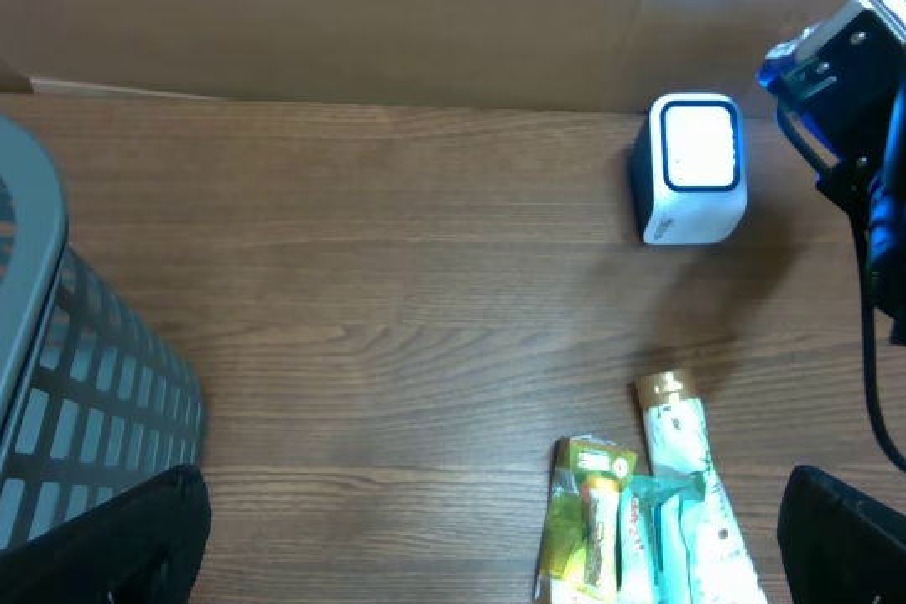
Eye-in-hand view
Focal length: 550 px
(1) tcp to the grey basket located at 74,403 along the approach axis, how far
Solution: Roughly 0.140 metres.
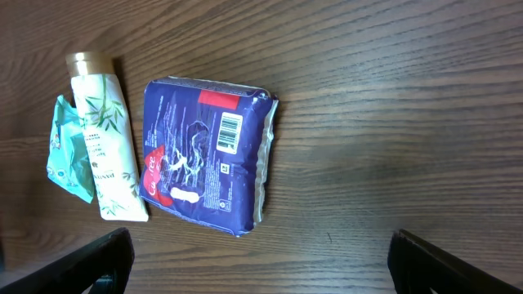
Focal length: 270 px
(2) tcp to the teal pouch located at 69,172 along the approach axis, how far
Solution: Roughly 0.228 metres.
